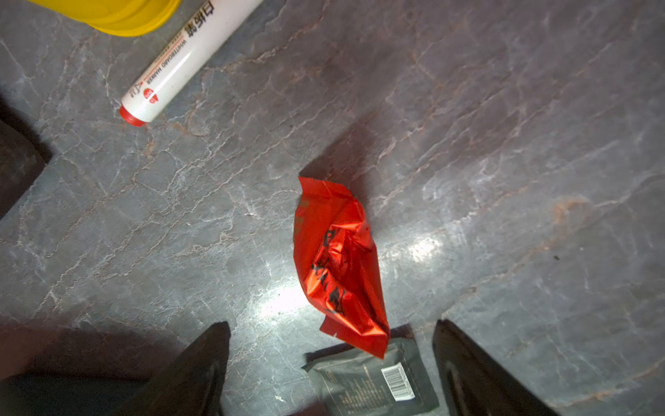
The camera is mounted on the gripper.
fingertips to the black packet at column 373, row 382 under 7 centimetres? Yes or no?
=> No
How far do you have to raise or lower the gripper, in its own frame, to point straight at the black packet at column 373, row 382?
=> 11.3 centimetres down
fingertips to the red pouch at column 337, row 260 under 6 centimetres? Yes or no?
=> Yes
